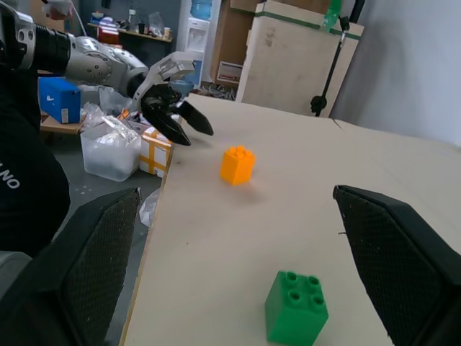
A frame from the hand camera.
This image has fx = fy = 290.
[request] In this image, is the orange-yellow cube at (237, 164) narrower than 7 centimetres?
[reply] Yes
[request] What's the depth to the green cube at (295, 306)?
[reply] 18.5 centimetres
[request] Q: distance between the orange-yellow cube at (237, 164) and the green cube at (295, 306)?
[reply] 20.0 centimetres
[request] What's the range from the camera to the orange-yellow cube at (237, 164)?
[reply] 35.7 centimetres
